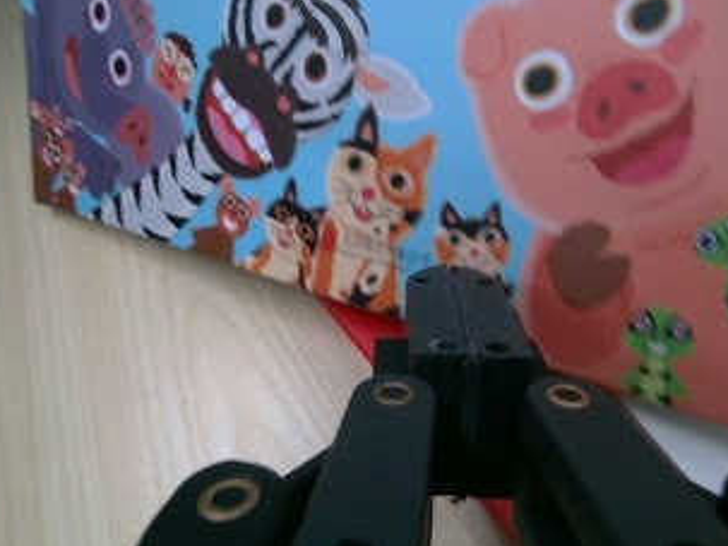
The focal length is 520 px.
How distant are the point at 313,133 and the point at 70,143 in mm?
108

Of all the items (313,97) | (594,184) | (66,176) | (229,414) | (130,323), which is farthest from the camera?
(66,176)

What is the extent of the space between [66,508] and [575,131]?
135mm

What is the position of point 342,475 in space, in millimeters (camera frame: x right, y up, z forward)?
(-2, -21, 54)

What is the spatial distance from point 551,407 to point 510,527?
0.05 m

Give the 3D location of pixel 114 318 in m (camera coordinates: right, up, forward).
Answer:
(-0.071, -0.013, 0.154)

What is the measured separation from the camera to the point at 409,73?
0.09 meters

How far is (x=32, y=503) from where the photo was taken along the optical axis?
5.01 inches

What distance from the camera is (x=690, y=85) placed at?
71 millimetres

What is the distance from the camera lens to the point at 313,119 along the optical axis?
10.7 cm

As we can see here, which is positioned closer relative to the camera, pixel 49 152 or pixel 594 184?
pixel 594 184

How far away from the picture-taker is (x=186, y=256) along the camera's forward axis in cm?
16.4

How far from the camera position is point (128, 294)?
0.16 m

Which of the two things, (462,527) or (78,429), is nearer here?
(462,527)

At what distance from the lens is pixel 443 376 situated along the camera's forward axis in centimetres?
7.3

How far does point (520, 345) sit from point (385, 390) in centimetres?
2.1

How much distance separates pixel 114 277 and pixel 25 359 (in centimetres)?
3.2

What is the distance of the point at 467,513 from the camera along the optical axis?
10.9 cm

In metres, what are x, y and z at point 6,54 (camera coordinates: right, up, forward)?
(-0.168, 0.103, 0.256)

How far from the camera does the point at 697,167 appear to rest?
0.07m

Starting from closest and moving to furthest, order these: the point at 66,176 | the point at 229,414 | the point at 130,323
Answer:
the point at 229,414, the point at 130,323, the point at 66,176

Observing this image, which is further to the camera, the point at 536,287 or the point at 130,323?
the point at 130,323
